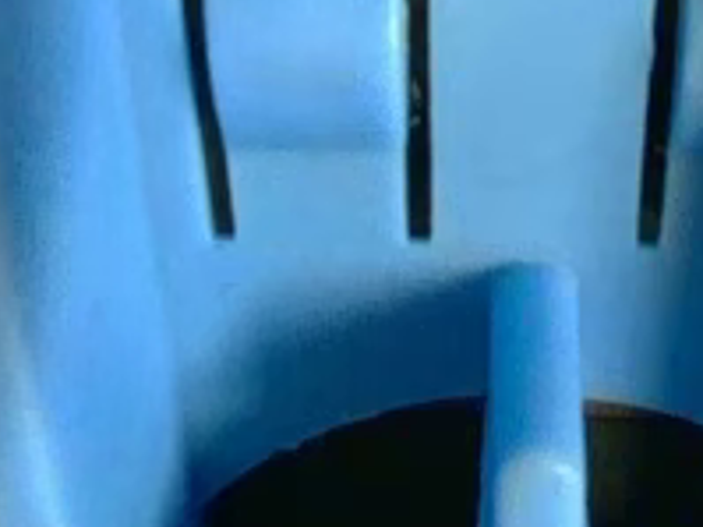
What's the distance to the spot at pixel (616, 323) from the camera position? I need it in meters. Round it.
0.07 meters
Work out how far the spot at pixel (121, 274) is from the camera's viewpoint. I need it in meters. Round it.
0.07 meters
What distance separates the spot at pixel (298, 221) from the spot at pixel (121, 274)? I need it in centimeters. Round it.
1 centimeter
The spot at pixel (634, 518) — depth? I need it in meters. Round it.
0.08 meters
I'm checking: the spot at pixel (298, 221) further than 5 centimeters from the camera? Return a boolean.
true
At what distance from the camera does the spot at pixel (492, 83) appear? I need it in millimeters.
66 millimeters
